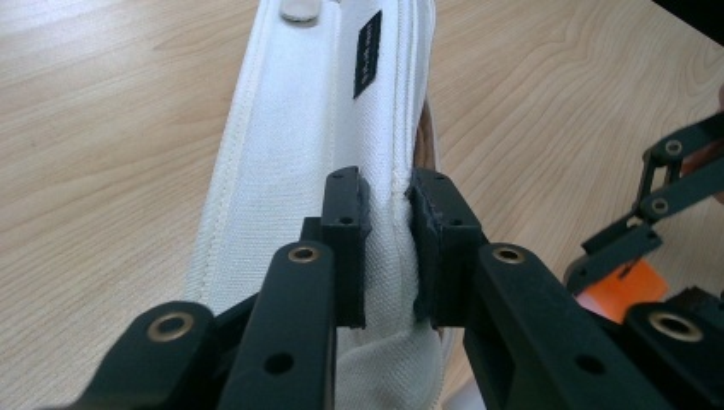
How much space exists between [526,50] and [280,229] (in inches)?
10.50

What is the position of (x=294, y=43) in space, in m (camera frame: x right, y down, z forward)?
(-0.042, -0.099, 0.227)

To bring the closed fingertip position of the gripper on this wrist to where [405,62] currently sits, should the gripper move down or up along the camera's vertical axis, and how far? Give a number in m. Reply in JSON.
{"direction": "up", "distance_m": 0.057}

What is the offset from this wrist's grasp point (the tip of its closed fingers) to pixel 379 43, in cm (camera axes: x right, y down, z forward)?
(-0.3, -6.7, 3.7)

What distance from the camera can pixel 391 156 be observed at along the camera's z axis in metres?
0.12

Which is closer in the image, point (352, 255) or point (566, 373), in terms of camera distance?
point (566, 373)

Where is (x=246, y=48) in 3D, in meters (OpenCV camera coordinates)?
(-0.075, -0.102, 0.240)

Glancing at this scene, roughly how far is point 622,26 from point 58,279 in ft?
1.63

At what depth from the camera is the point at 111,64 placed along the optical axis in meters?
0.21

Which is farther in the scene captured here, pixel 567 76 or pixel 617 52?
pixel 617 52

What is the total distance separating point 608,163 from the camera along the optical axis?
267 millimetres

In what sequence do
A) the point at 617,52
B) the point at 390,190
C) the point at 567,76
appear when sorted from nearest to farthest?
the point at 390,190 → the point at 567,76 → the point at 617,52

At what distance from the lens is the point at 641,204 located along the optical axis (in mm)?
139

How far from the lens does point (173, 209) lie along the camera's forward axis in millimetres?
178

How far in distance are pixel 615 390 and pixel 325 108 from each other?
184 millimetres

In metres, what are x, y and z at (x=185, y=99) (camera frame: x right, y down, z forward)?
(-0.101, -0.060, 0.210)

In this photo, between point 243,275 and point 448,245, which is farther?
point 243,275

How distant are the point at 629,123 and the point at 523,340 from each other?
31.9 centimetres

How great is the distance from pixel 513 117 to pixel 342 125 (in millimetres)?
160

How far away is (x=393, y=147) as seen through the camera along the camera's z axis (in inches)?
4.78

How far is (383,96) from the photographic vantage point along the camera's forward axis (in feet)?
0.44

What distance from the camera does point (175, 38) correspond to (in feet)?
0.76

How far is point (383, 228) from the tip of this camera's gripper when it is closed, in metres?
0.01

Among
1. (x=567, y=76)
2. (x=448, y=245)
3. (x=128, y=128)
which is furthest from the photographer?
(x=567, y=76)

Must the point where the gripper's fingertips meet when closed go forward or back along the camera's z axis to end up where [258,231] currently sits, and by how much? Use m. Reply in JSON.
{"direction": "forward", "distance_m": 0.061}

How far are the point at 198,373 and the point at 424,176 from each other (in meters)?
0.07

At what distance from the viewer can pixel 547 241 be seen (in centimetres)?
22.0
